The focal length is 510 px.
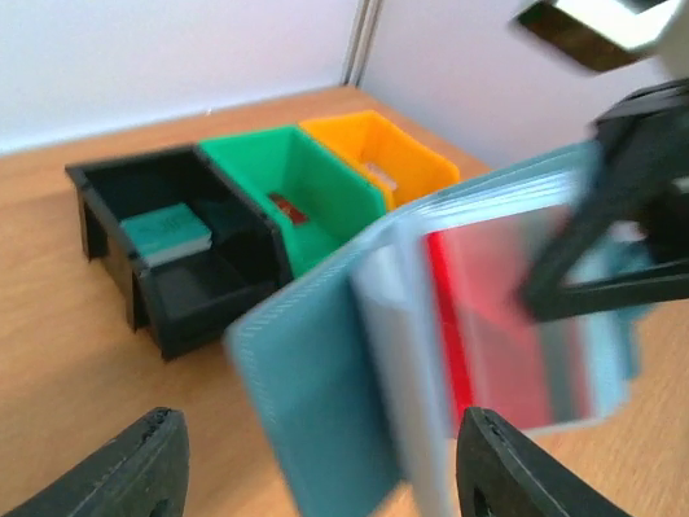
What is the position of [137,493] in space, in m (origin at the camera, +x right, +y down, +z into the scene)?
(-0.030, 0.034, 0.072)

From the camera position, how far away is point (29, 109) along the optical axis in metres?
0.535

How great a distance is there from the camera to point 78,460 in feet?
1.014

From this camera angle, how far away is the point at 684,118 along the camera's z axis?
16.5 cm

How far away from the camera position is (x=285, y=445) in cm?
15.8

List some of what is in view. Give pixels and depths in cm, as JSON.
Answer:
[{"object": "red credit card", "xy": [495, 327], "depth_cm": 19.3}]

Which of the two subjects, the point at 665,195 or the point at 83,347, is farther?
the point at 83,347

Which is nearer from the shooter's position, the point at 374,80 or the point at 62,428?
the point at 62,428

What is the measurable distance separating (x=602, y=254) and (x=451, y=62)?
664 mm

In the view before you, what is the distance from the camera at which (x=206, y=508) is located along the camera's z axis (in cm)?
30.7

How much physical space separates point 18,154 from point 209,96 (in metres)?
0.269

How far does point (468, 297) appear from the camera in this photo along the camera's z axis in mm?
191

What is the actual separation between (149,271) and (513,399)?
248 millimetres

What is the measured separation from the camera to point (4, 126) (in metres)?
0.525

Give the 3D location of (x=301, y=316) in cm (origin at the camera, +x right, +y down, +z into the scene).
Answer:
(-1.4, 1.8, 16.1)

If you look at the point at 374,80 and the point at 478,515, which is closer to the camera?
the point at 478,515

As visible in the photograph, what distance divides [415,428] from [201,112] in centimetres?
62.2

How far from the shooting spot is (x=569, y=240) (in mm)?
181
